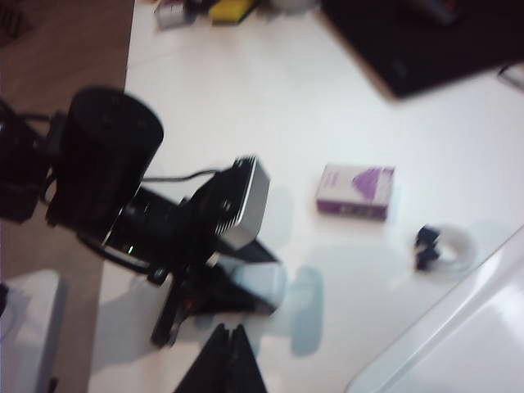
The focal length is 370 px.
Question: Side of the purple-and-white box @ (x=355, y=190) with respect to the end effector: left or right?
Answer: Looks like right.

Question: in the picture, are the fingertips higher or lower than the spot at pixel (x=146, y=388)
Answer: The fingertips are higher in the picture.

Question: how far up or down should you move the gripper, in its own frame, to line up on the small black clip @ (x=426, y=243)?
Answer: For the arm to point straight at the small black clip @ (x=426, y=243), its up/down shift in the tool frame is 13.6 centimeters down.

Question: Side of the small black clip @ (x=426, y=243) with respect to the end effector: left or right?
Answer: Looks like right.

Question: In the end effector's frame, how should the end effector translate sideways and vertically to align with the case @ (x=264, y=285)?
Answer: The in-plane displacement from the gripper axis to the case @ (x=264, y=285) amounts to 0.3 centimeters to the right and 17.5 centimeters down.

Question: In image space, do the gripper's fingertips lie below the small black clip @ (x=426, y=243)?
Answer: Yes.

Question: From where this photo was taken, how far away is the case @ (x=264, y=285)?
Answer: It's 35.2 centimeters away.

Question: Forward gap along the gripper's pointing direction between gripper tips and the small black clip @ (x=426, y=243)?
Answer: Approx. 21.2 centimeters.

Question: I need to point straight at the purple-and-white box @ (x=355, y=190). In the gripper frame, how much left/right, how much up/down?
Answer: Shift 9.6 centimeters to the right and 11.7 centimeters down.

